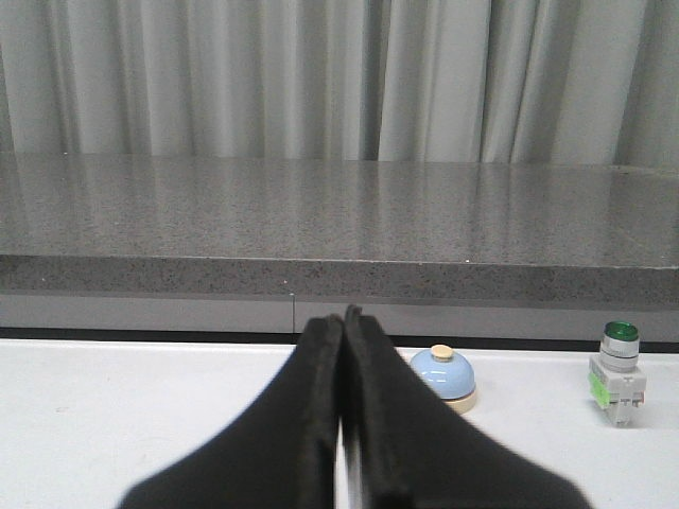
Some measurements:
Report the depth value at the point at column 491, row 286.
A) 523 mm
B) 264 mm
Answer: A)
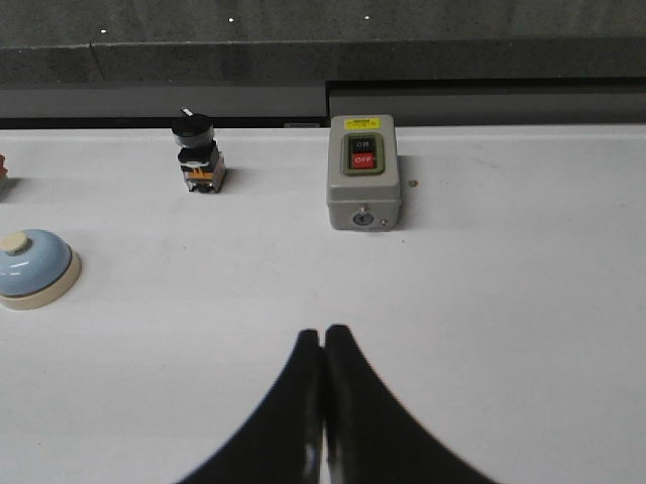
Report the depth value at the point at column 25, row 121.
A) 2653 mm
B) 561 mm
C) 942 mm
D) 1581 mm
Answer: B)
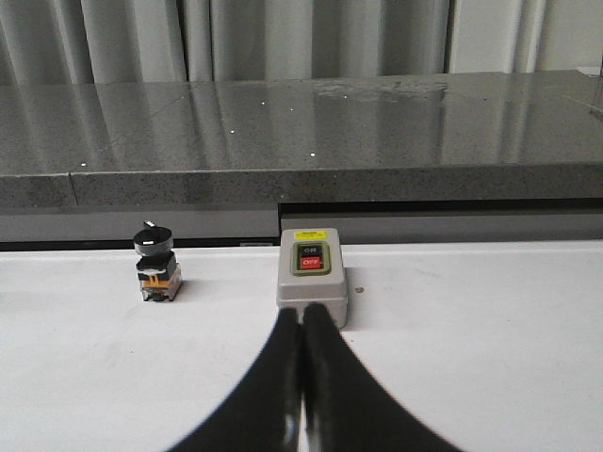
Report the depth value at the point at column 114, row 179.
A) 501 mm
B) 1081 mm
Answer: A)
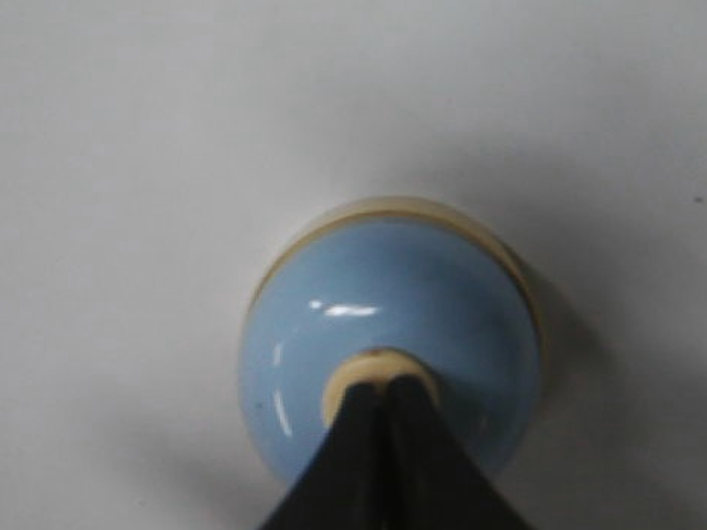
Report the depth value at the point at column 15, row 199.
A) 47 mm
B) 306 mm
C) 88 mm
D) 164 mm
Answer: D)
